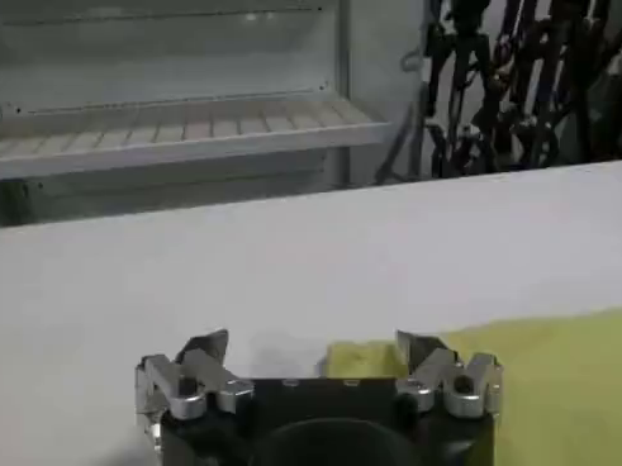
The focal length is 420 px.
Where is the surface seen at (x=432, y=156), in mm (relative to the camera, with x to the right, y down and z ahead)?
(313, -198, 1104)

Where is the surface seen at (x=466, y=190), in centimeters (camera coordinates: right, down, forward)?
(15.4, -4.2, 42.5)

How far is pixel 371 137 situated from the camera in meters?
0.86

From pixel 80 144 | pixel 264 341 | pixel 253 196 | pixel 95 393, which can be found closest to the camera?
pixel 95 393

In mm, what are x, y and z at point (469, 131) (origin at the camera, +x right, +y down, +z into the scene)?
(370, -239, 1003)

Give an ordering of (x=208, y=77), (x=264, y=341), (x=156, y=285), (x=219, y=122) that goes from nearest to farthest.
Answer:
(x=264, y=341), (x=156, y=285), (x=219, y=122), (x=208, y=77)

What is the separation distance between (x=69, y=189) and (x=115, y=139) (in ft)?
1.31

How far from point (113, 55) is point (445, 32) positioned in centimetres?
82.4

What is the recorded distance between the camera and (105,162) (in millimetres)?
775

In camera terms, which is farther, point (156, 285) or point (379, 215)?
point (379, 215)

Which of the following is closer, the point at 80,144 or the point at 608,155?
the point at 80,144

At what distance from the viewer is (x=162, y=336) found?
246 mm

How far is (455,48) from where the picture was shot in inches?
39.42

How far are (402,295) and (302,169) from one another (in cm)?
100.4

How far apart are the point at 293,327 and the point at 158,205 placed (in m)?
1.04

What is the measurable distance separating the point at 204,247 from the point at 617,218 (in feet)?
1.16

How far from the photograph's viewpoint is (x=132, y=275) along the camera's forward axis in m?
0.30

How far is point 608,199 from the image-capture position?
40.5 cm

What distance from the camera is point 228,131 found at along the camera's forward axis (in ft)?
2.89

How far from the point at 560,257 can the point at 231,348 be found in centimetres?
25.0

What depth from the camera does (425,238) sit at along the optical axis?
13.56 inches

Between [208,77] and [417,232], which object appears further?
[208,77]

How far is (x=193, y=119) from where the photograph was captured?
952 mm
